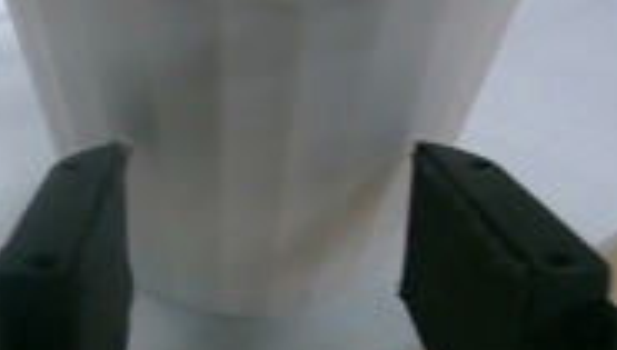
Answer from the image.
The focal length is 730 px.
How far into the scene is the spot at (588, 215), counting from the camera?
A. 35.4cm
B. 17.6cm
B.

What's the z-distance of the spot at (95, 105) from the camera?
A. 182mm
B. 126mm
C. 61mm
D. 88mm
D.

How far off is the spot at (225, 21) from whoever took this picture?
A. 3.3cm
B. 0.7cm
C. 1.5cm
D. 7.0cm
D.

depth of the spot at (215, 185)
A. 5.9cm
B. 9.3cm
B.

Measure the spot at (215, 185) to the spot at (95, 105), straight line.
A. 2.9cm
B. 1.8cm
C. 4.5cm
B.

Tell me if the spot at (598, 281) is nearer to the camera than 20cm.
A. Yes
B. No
A.

